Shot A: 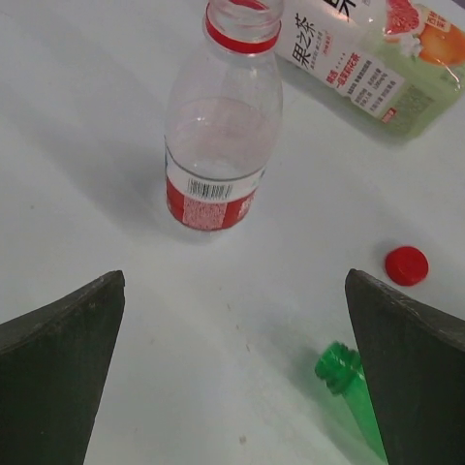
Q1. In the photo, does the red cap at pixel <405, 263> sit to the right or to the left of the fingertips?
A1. Right

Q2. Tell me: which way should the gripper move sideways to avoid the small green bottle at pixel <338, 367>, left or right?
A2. Left

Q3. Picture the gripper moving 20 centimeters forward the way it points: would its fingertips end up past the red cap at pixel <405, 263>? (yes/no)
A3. Yes

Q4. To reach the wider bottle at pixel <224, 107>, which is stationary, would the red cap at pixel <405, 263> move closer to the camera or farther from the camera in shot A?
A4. Closer

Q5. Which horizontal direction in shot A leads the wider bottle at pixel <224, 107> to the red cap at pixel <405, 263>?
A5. Right

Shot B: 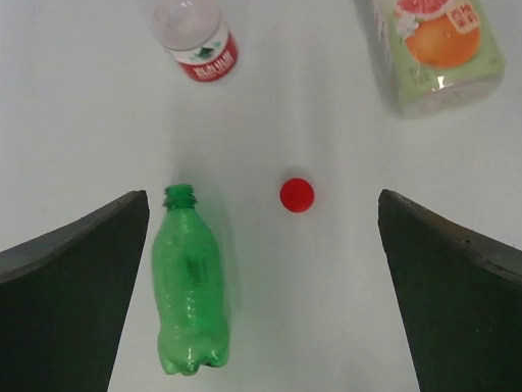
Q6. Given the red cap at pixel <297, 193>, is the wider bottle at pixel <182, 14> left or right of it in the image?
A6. Left

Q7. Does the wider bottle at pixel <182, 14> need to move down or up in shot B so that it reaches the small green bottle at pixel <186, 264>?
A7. Down

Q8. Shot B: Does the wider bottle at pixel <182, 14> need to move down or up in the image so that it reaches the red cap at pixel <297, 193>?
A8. Down

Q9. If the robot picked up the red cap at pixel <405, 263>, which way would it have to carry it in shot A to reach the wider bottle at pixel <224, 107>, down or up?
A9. Up

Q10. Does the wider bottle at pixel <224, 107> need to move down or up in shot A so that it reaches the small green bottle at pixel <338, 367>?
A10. Down

